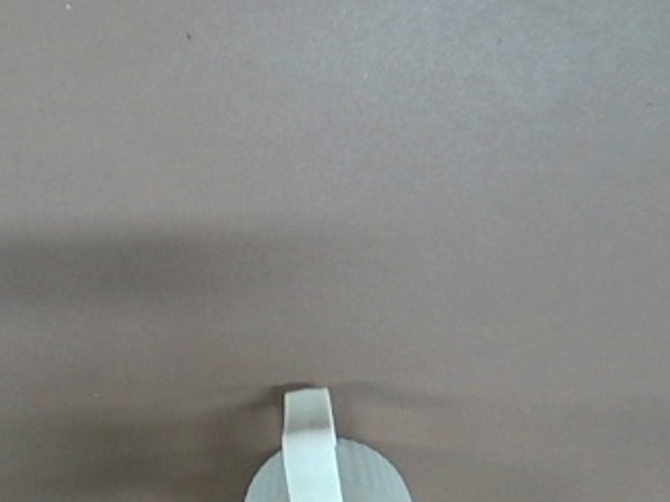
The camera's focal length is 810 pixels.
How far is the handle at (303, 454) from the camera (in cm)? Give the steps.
Actual size ≈ 1.9 cm
Edges: (283, 456), (337, 451)
Apparent size = √((337 − 283)² + (456 − 451)²) = 54 px
Distance from the camera = focal length × actual size / apparent size = 810 × 1.9 / 54 = 28.5 cm
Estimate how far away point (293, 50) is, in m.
0.32
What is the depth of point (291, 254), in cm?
33.6
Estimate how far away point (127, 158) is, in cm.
32.9
